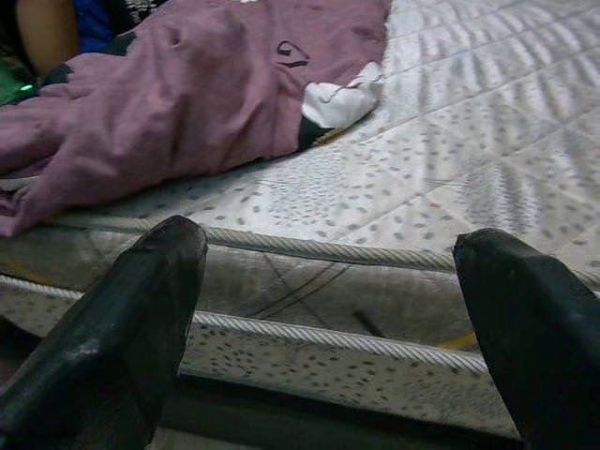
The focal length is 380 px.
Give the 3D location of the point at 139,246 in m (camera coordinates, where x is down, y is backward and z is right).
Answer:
(0.005, -0.077, -0.032)

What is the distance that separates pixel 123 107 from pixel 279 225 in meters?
0.141

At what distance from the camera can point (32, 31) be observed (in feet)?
2.818

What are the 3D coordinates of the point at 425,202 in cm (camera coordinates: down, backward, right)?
(-1.6, -31.0, 10.3)

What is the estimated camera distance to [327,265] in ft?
0.898

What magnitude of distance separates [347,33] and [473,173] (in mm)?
254

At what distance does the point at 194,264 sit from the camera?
9.0 cm

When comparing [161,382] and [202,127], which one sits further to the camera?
[202,127]

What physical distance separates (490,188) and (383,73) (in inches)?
9.50

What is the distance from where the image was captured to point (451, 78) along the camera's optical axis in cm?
47.8

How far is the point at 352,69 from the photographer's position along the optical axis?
42.1 cm

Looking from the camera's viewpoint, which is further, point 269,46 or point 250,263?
point 269,46

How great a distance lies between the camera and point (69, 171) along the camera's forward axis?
0.878 feet

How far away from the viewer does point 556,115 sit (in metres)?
0.407

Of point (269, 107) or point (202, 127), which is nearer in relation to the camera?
point (202, 127)

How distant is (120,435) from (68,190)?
260mm

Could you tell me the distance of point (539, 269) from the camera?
71 mm
